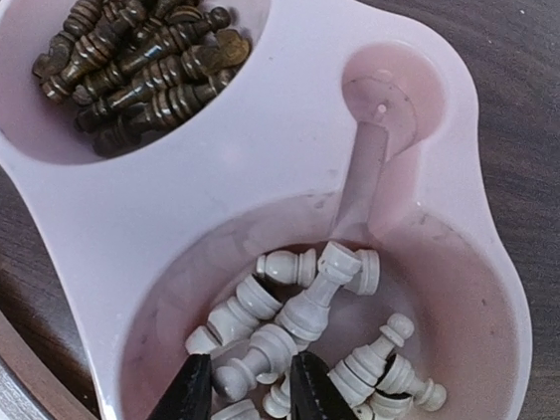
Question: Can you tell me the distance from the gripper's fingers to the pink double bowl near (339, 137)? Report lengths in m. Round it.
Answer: About 0.07 meters

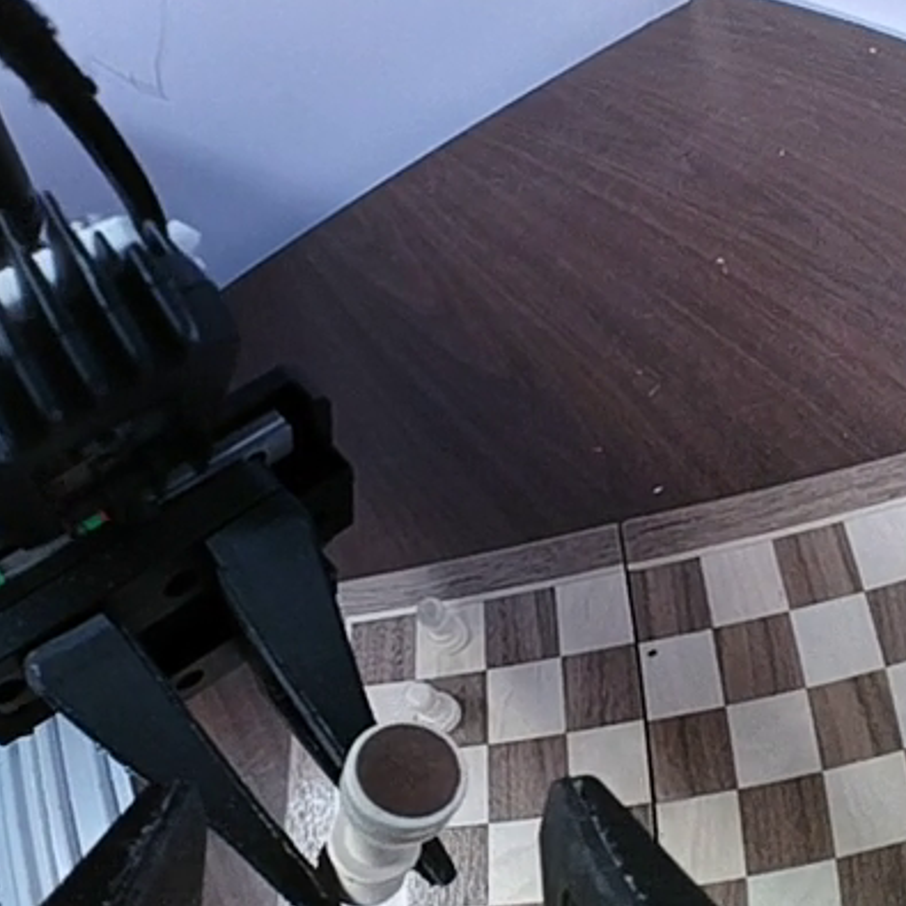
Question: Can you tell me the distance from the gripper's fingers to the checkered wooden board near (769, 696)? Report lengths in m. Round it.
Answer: About 0.20 meters

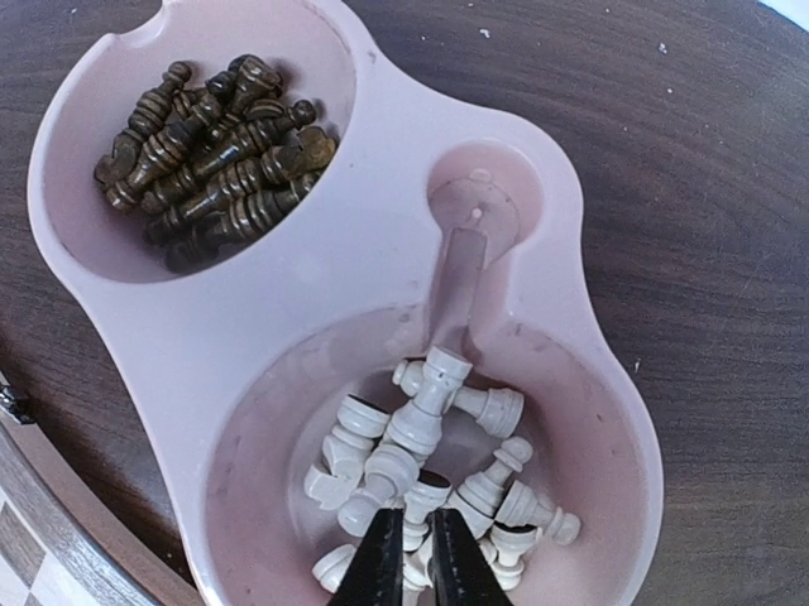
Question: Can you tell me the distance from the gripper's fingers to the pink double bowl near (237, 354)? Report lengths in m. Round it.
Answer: About 0.06 meters

